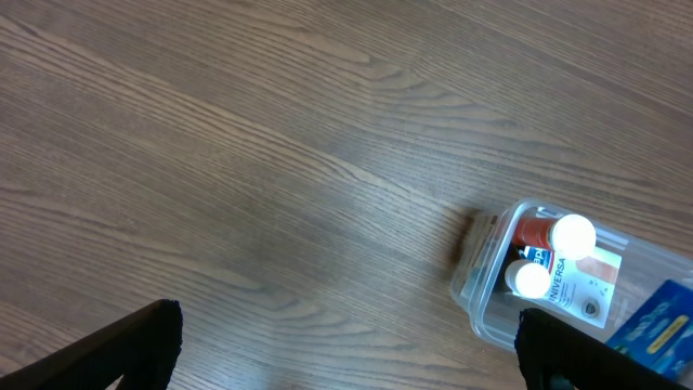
- the container seen at (655,263) depth (from camera): 32.6 cm
- the container seen at (655,263) horizontal offset from tool tip: Right: 28.9 cm
